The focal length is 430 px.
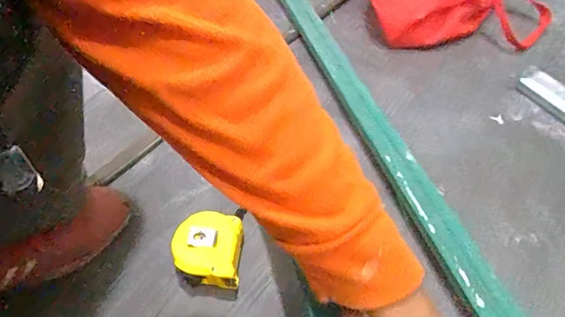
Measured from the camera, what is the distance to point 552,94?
598mm

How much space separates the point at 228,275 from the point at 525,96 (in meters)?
0.482

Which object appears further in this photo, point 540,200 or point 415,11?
point 415,11

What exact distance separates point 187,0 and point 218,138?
2.77 inches

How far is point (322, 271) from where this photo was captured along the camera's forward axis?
0.846 feet

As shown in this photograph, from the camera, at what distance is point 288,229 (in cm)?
24.7

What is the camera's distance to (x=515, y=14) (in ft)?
2.345

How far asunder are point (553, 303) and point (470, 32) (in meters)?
0.454

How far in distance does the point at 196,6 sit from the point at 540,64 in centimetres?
61.1

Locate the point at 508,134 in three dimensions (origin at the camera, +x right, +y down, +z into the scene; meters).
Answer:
(0.307, -0.033, 0.585)

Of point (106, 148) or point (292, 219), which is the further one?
point (106, 148)

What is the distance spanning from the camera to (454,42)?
27.79 inches

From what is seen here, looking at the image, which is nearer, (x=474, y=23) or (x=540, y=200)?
(x=540, y=200)

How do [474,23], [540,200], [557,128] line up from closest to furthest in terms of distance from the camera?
[540,200] < [557,128] < [474,23]

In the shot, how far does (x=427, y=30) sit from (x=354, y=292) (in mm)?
561

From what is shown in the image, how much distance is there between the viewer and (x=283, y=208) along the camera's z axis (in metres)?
0.241

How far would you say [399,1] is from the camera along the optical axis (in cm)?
78.4

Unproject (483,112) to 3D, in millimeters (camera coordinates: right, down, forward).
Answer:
(288, -65, 616)

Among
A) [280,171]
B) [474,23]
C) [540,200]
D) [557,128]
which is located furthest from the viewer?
[474,23]

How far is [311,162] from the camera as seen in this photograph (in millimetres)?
239

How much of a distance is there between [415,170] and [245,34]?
1.180ft

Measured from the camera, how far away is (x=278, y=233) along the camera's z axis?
0.854ft

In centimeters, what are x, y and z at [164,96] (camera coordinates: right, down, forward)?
(-6.2, -3.3, 22.5)
